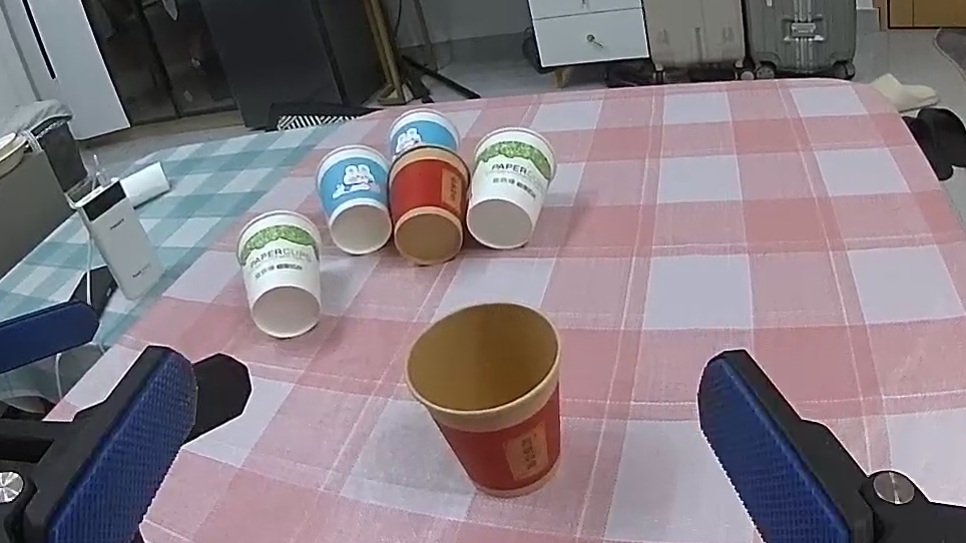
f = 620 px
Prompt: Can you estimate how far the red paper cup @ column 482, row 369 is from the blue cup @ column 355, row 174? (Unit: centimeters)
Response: 28.1

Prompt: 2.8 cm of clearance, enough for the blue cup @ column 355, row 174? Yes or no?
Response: no

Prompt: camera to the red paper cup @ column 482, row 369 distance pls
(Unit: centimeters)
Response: 30.8

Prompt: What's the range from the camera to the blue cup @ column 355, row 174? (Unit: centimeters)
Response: 55.0

